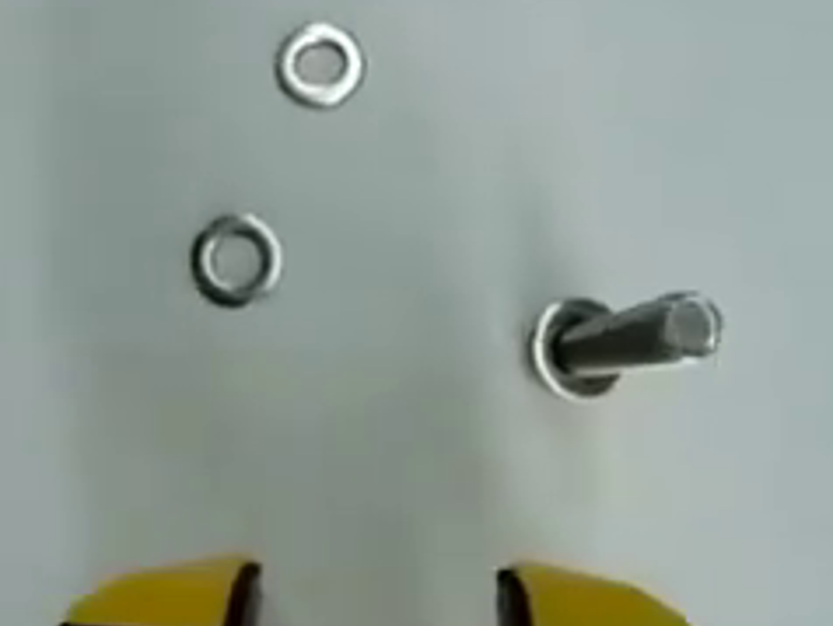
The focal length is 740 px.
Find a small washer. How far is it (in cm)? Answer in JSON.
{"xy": [239, 229], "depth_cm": 15.3}
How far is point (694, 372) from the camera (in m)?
0.144
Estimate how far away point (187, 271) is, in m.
0.152
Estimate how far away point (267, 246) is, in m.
0.152
